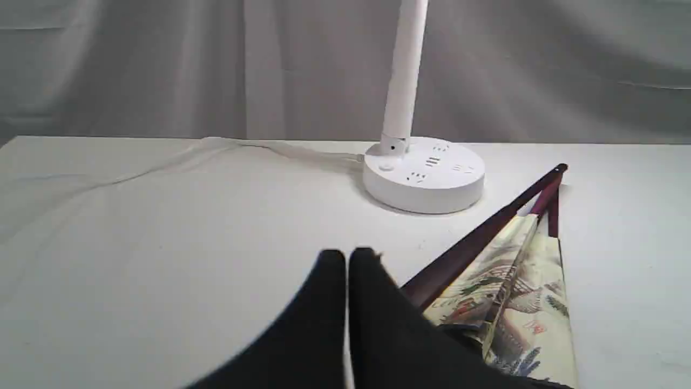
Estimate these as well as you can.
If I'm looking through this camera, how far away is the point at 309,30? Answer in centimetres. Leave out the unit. 141.9
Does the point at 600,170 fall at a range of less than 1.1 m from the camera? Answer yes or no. Yes
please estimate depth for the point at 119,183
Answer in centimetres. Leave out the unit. 57.8
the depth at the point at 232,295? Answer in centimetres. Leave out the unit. 40.8
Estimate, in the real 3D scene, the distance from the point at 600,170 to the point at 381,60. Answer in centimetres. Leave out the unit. 91.5
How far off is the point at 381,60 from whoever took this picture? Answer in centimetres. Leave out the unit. 145.5
